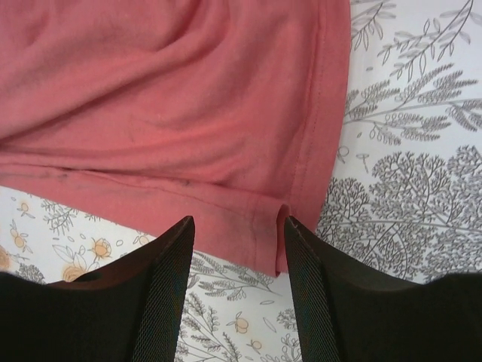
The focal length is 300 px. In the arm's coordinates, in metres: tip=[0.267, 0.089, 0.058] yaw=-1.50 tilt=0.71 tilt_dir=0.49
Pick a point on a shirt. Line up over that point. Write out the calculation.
Shirt: at (173, 113)
Where the gripper would land: (256, 204)
Error right in the picture ≈ -0.059 m
Error up in the picture ≈ 0.053 m
Picture right, in the arm's axes = (cos(yaw), sin(yaw)) = (cos(-1.50), sin(-1.50)) = (0.071, -0.997)
Picture up, in the arm's axes = (-sin(yaw), cos(yaw)) = (0.997, 0.071)
Move = error right · picture right + error up · picture up = -0.059 · (0.071, -0.997) + 0.053 · (0.997, 0.071) = (0.049, 0.063) m
New position = tip + move = (0.267, 0.089) + (0.049, 0.063) = (0.316, 0.152) m
Length of the move = √(0.049² + 0.063²) = 0.080 m
Lined up already (within 0.02 m)? 0.080 ≥ 0.02, so no
